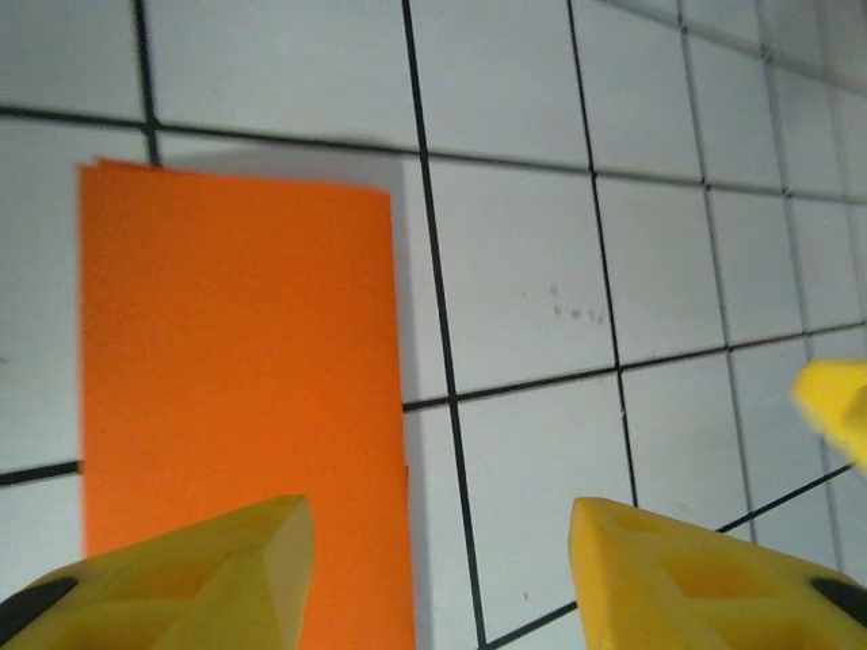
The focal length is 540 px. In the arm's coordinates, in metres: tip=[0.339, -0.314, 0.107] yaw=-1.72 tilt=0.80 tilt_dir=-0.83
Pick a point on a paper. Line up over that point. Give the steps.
Paper: at (237, 393)
Going straight down, the gripper lands at: (275, 464)
Offset right in the image ≈ -0.014 m
Offset up in the image ≈ 0.023 m
Image right, in the arm's axes = (cos(yaw), sin(yaw)) = (cos(-1.72), sin(-1.72)) = (-0.149, -0.989)
Image up, in the arm's axes = (-sin(yaw), cos(yaw)) = (0.989, -0.149)
Move = offset right * image right + offset up * image up = -0.014 * (-0.149, -0.989) + 0.023 * (0.989, -0.149) = (0.025, 0.010) m
Goal = tip + move = (0.339, -0.314) + (0.025, 0.010) = (0.364, -0.304) m
Distance to move = sqrt(0.025^2 + 0.010^2) = 0.027 m
Lined up before the move (within 0.02 m)? 0.027 >= 0.02, so no
